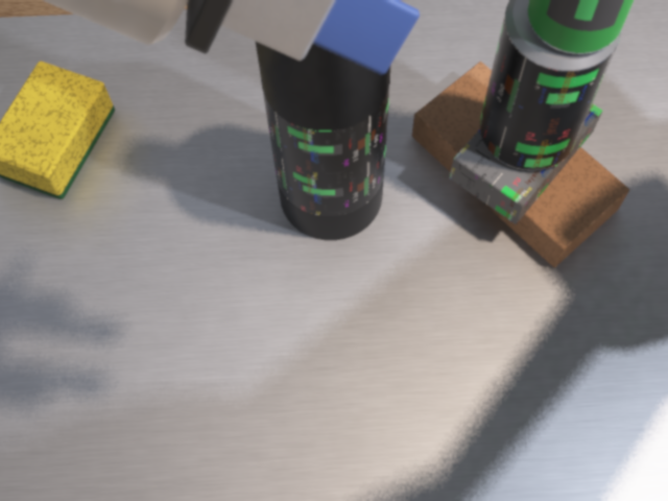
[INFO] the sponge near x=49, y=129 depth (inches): 26.1
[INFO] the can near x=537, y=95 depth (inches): 21.0
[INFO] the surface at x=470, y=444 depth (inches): 23.8
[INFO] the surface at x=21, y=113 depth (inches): 26.4
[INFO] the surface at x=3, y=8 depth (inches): 65.3
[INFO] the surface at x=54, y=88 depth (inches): 26.7
